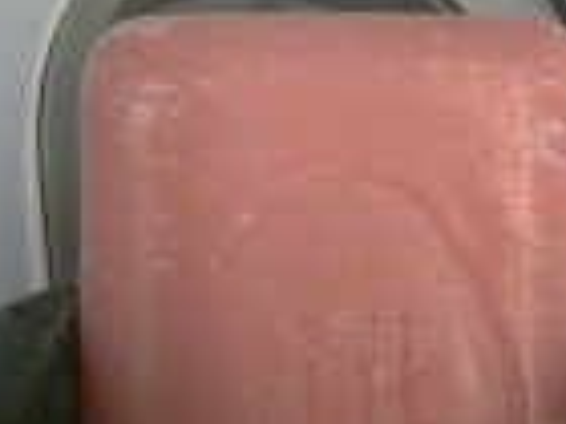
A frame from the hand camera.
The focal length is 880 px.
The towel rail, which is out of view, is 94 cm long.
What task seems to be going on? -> Handling a bar of soap
How far is the pink soap bar at (333, 405) from me, looking through this camera in metres? -> 0.076
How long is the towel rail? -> 94 cm
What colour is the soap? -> Pink
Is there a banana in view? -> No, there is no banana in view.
How far is the pink soap bar at (333, 405) located from point (103, 14) in metres? -> 0.122
